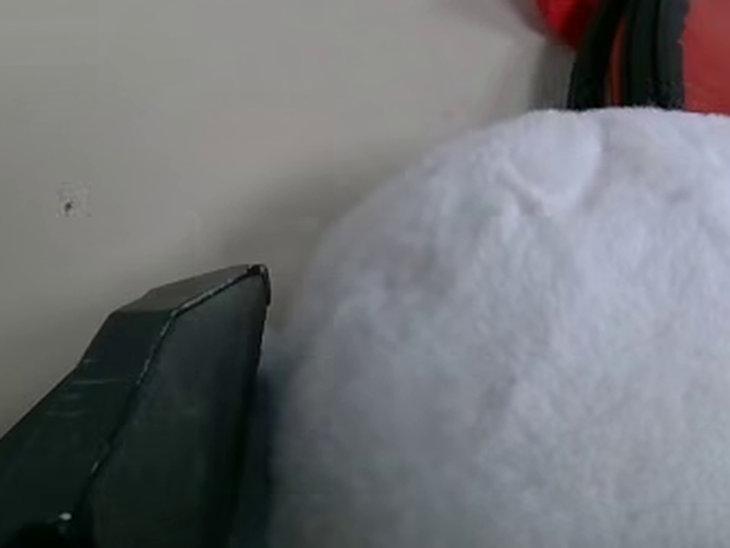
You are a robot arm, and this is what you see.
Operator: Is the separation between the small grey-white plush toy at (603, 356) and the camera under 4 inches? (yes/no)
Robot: yes
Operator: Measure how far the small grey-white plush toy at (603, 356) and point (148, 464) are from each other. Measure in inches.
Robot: 1.5 inches
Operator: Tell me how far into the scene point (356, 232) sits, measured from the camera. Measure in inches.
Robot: 3.7 inches
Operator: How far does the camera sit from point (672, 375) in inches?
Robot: 2.9 inches
